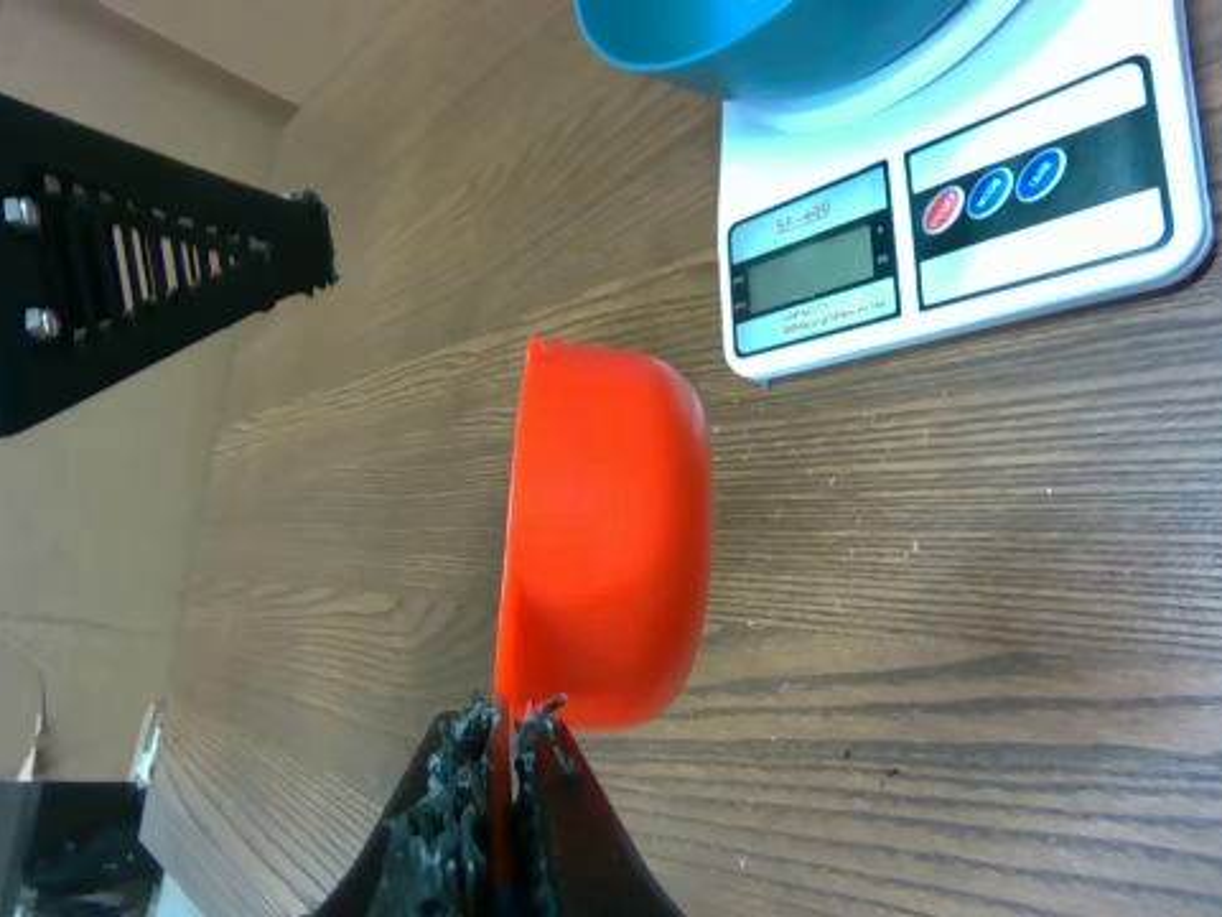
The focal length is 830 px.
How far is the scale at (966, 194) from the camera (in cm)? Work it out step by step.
True span ≈ 15.1 cm
Opposite edges: (721, 226), (1194, 113)
Apparent span = √((1194 − 721)² + (226 − 113)²) = 486 px
Distance = focal length × true span / apparent span = 830 × 15.1 / 486 = 25.8 cm
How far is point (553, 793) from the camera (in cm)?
7.2
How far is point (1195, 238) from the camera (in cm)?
21.2
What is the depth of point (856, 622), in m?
0.278
